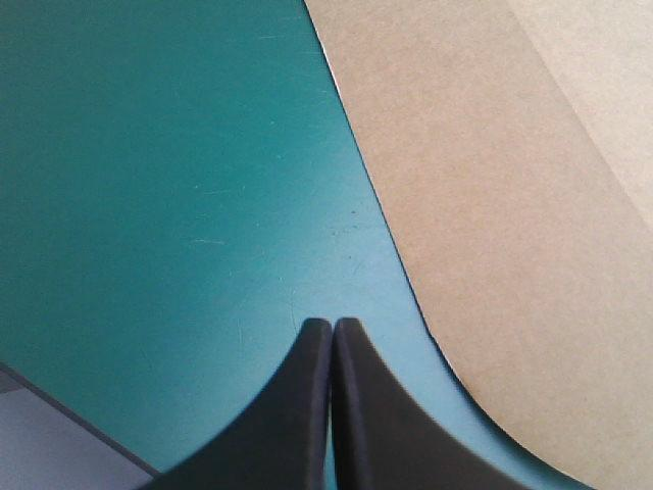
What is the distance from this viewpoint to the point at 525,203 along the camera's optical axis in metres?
0.249

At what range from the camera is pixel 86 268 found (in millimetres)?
236

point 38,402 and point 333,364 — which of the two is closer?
point 333,364

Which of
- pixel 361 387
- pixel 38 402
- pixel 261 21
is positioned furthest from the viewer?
pixel 261 21

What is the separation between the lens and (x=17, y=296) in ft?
0.754

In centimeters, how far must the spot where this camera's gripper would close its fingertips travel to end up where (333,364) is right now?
2.5

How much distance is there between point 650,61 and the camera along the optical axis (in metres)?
0.296

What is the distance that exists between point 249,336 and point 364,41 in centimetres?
17.9

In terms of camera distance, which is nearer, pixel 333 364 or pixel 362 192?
pixel 333 364

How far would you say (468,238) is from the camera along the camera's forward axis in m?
0.242

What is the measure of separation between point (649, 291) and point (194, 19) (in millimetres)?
282

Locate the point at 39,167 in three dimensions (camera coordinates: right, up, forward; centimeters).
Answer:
(-14.5, 2.7, 25.8)

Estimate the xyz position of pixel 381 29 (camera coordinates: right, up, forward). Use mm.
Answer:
(33, 112, 296)

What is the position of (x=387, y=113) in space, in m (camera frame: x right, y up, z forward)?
(0.033, 0.058, 0.270)

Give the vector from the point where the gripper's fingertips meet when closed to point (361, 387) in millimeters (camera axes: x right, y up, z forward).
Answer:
(5, 4, -36)

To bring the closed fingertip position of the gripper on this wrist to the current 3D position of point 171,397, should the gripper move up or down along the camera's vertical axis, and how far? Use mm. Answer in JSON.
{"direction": "down", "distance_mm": 42}

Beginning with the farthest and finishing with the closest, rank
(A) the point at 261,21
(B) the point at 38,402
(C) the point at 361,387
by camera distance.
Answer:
(A) the point at 261,21
(B) the point at 38,402
(C) the point at 361,387

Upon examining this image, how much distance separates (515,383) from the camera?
215 millimetres

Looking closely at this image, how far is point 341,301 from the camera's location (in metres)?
0.231

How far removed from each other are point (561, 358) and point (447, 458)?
0.586 feet

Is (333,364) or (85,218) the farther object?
(85,218)

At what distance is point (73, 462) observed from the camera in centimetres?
20.2

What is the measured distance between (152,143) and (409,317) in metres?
0.158

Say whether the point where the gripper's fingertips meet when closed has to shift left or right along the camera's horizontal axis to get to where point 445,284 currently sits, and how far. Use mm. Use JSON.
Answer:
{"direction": "right", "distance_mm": 54}

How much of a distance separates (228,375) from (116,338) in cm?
5.2

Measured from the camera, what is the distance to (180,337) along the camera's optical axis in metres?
0.223

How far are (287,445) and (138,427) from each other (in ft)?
0.540
